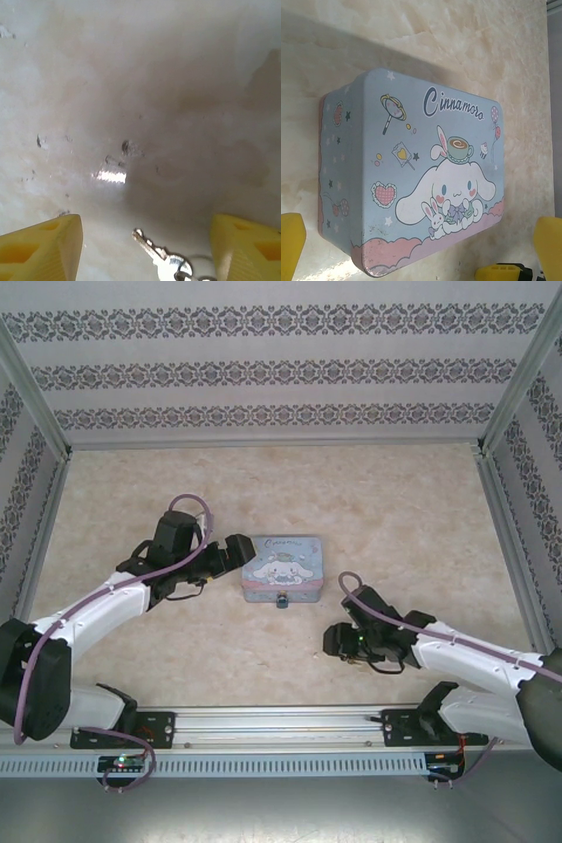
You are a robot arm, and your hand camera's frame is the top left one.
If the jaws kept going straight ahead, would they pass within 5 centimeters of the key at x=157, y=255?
yes
